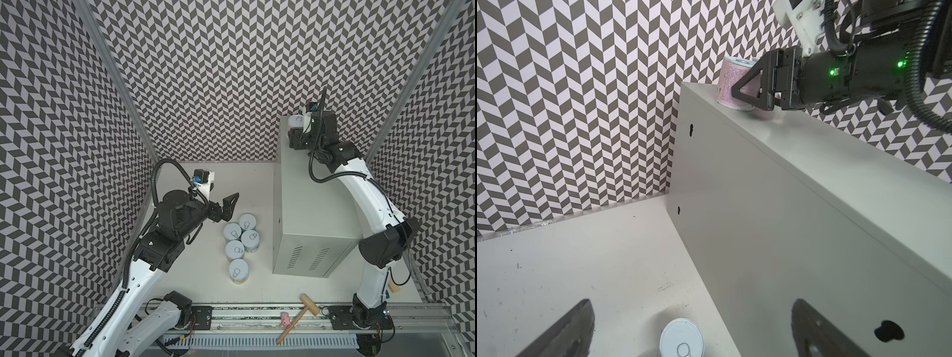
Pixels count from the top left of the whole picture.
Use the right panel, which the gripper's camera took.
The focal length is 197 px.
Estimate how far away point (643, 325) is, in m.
0.39
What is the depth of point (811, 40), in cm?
26.2
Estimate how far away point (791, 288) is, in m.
0.26
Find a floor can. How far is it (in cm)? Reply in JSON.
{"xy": [681, 340], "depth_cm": 33.3}
